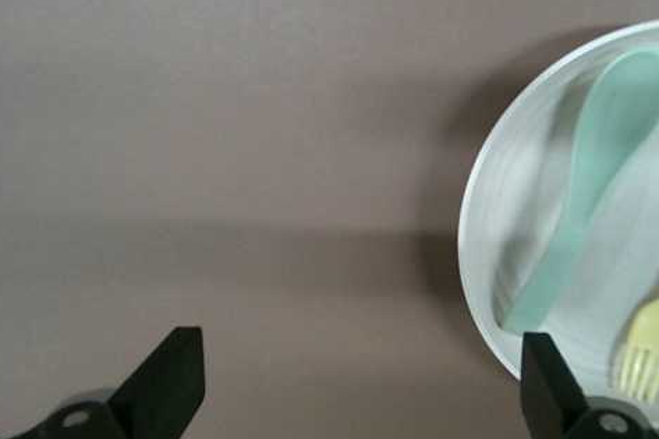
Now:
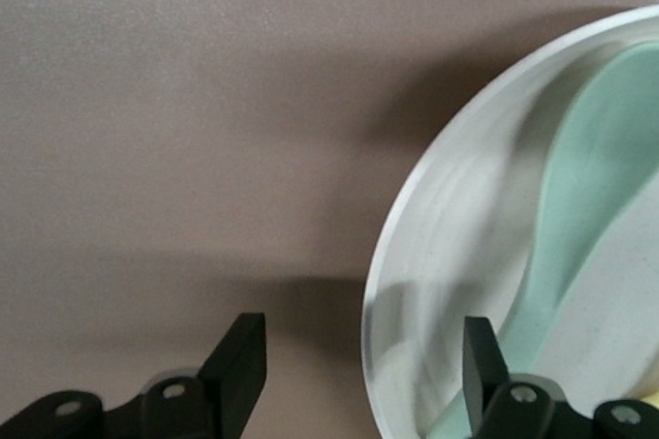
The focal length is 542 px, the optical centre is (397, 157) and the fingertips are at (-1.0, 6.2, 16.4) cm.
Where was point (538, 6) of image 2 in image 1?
[565, 26]
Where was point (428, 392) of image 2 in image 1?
[501, 295]
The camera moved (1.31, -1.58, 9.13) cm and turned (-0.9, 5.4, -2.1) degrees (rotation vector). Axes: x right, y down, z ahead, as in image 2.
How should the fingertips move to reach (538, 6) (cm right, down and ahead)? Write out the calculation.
Match in image 1: (565, 26)
Lens distortion: small
With the camera's turn undone = (565, 26) rotated by (0.9, -5.4, 2.1) degrees = (516, 25)
Shift in x = 516 - 538 = -22 px
Pixels from centre = 516 - 397 = 119 px
Depth = (focal length · move right - pixels from centre · move ahead) / shift = (542 · 1.31 - 119 · 9.13) / (-22) = (710.02 - 1086.47) / (-22) = -376.45 / (-22) = 17.1 cm
Right of the camera = (x - centre x) · depth / focal length = (538 - 397) · 17.1 / 542 = 4.4 cm
Down from the camera = (y - centre y) · depth / focal length = (6 - 157) · 17.1 / 542 = -4.8 cm
Offset = (right, down, depth) - fingertips = (4.4, -4.8, 17.1) - (-1.0, 6.2, 16.4) = (5.4, -11.0, 0.7) cm
Is that point where the fingertips would close? no
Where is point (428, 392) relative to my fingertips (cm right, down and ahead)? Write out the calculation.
Match in image 1: (501, 295)
Lens distortion: small
With the camera's turn undone = (501, 295) rotated by (0.9, -5.4, 2.1) degrees = (444, 287)
Shift in y = 287 - 392 = -105 px
Pixels from centre = 287 - 157 = 130 px
Depth = (focal length · move down - pixels from centre · move ahead) / shift = (542 · (-1.58) - 130 · 9.13) / (-105) = (-856.36 - 1186.9) / (-105) = -2043.26 / (-105) = 19.5 cm
Right of the camera = (x - centre x) · depth / focal length = (428 - 397) · 19.5 / 542 = 1.1 cm
Down from the camera = (y - centre y) · depth / focal length = (392 - 157) · 19.5 / 542 = 8.5 cm
Offset = (right, down, depth) - fingertips = (1.1, 8.5, 19.5) - (-1.0, 6.2, 16.4) = (2.1, 2.3, 3.1) cm
Is that point where the fingertips would close? no
